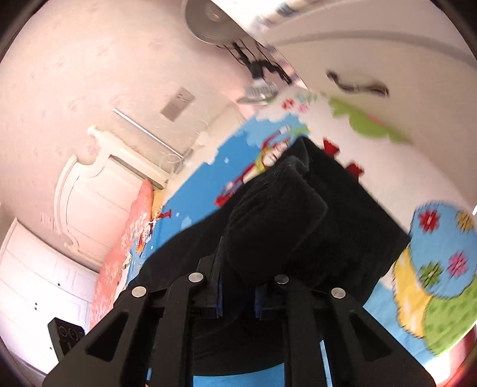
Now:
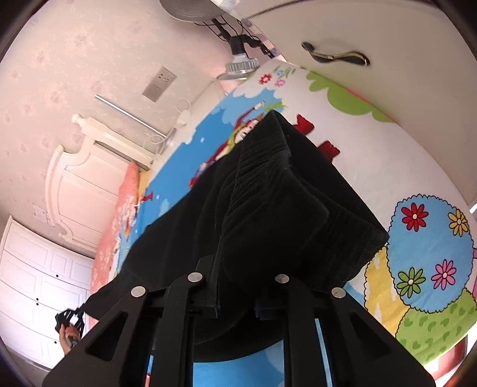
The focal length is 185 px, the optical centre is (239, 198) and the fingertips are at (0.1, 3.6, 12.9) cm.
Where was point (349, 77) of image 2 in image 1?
[368, 104]
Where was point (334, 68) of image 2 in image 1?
[354, 95]
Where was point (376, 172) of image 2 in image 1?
[395, 186]
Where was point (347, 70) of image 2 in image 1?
[366, 97]
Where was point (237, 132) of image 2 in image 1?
[264, 153]
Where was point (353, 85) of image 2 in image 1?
[371, 111]
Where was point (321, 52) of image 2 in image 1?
[345, 81]
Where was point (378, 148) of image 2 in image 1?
[396, 166]
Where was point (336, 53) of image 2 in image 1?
[359, 82]
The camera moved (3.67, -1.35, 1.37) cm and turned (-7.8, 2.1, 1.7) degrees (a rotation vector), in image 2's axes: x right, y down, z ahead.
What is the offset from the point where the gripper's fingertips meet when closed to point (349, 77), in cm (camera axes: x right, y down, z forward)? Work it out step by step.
Match in image 1: (368, 104)
Lens distortion: too large to triangulate
Depth ~ 15.8 cm
Right of the camera ~ 13.4 cm
Down from the camera ~ -14.7 cm
From the fingertips = (right, down, depth) - fingertips = (13.4, -14.7, 15.8) - (0.1, 3.6, 12.9) = (13.3, -18.3, 2.9) cm
If I closed now, would that point be between the fingertips? no
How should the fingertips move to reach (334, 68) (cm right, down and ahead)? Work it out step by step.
Match in image 1: (354, 95)
Lens distortion: too large to triangulate
Depth ~ 17.4 cm
Right of the camera ~ 12.4 cm
Down from the camera ~ -17.2 cm
From the fingertips = (right, down, depth) - fingertips = (12.4, -17.2, 17.4) - (0.1, 3.6, 12.9) = (12.3, -20.8, 4.5) cm
If I closed now, would that point be between the fingertips? no
